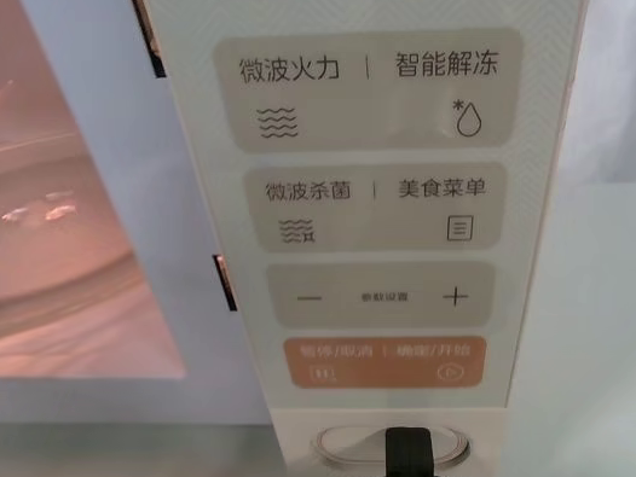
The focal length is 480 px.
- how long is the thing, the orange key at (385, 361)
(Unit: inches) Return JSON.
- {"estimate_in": 2.3}
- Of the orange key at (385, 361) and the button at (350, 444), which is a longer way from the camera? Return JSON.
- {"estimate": "button"}
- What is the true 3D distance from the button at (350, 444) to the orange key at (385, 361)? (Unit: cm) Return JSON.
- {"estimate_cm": 4.8}
